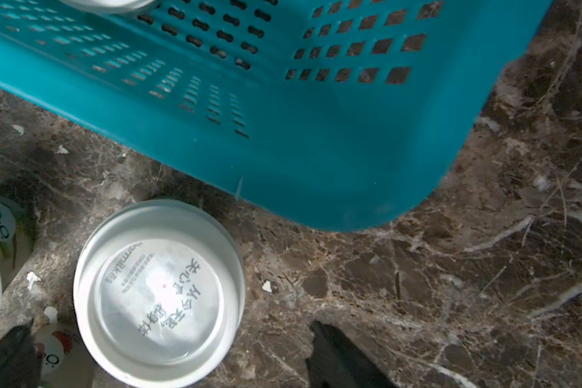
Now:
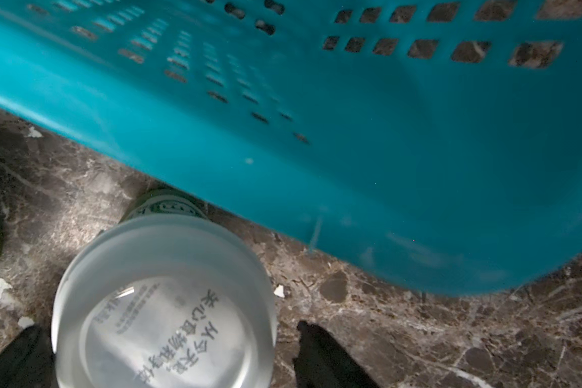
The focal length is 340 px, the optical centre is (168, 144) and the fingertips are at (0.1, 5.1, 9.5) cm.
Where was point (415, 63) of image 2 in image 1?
[339, 86]
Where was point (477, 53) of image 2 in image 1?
[372, 76]
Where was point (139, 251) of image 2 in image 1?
[138, 223]
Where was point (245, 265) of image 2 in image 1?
[217, 236]
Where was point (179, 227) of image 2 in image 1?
[169, 208]
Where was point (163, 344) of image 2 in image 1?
[158, 302]
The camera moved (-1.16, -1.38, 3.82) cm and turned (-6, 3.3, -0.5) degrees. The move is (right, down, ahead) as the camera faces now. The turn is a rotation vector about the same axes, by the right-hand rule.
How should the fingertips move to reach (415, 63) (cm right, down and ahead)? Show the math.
Match in image 1: (339, 86)
Lens distortion: small
Without the rotation = (339, 86) rotated by (6, -3.3, 0.5) degrees = (319, 52)
Disparity in x = 319 - 415 = -96 px
Pixels from centre = 319 - 168 = 151 px
Depth = (focal length * move right - pixels from centre * move ahead) / disparity = (340 * (-1.16) - 151 * 3.82) / (-96) = (-394.4 - 576.82) / (-96) = -971.22 / (-96) = 10.1 cm
Right of the camera: about 7.4 cm
Down from the camera: about -2.2 cm
Offset = (right, down, depth) - fingertips = (7.4, -2.2, 10.1) - (0.1, 5.1, 9.5) = (7.3, -7.3, 0.6) cm
If I closed now, would that point be between the fingertips? no
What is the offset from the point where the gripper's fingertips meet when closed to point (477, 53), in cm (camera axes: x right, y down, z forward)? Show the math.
Match in image 1: (372, 76)
Lens distortion: small
Without the rotation = (372, 76) rotated by (6, -3.3, 0.5) degrees = (352, 43)
Disparity in x = 352 - 477 = -125 px
Pixels from centre = 352 - 168 = 184 px
Depth = (focal length * move right - pixels from centre * move ahead) / disparity = (340 * (-1.16) - 184 * 3.82) / (-125) = (-394.4 - 702.88) / (-125) = -1097.28 / (-125) = 8.8 cm
Right of the camera: about 8.0 cm
Down from the camera: about -2.2 cm
Offset = (right, down, depth) - fingertips = (8.0, -2.2, 8.8) - (0.1, 5.1, 9.5) = (7.9, -7.3, -0.7) cm
If I closed now, would that point be between the fingertips? no
